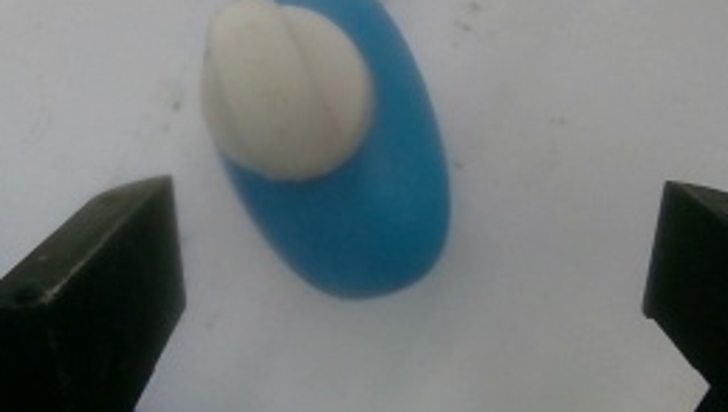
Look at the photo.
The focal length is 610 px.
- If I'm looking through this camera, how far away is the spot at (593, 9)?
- Maybe 28.7 cm.
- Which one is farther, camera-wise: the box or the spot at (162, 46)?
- I can't see the box here.
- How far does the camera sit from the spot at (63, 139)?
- 32.4 cm or so.
